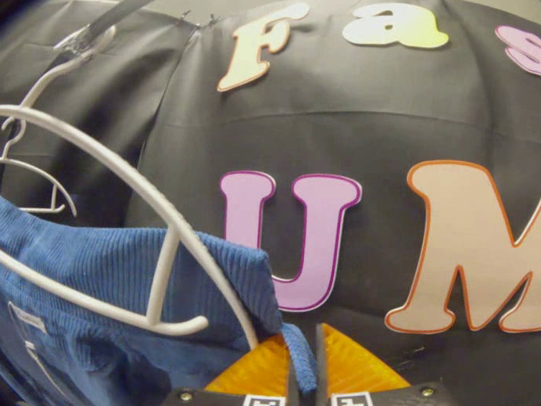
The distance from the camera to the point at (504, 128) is 257mm.
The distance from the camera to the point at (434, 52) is 343mm.
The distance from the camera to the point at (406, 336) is 308mm.
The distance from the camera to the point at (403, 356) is 304mm.
